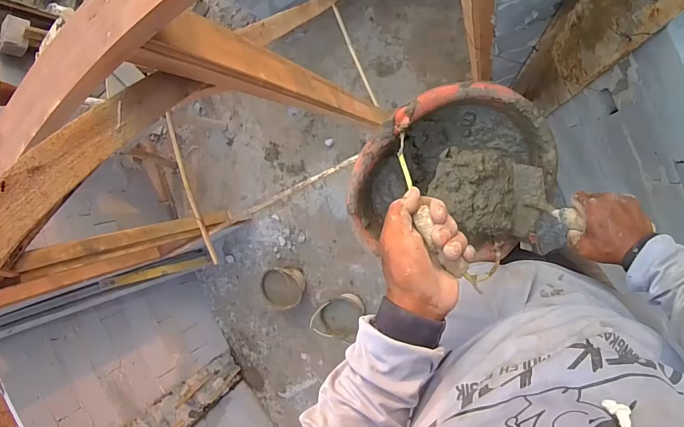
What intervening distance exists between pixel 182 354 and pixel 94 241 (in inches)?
47.97

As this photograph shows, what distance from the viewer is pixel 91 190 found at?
6.699ft

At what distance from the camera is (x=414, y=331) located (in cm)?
34.7

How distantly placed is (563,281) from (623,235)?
0.114 meters

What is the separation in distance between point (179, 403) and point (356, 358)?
2.284 metres

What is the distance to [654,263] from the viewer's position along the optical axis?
1.104 ft

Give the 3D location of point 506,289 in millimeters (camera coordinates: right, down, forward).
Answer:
(201, 97, 486)

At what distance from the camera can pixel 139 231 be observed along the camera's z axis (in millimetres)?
1766

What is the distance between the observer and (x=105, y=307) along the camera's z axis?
6.506 feet

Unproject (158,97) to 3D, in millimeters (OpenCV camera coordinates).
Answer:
(-250, -142, 498)

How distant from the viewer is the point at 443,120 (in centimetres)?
61.9

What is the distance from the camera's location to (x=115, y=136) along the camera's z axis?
0.419m

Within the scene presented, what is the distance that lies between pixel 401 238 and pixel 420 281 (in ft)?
0.131

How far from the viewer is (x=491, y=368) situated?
0.326 m

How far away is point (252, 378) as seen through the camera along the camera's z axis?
106.62 inches

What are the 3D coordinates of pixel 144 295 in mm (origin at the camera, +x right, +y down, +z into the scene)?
(-1199, 472, 2246)
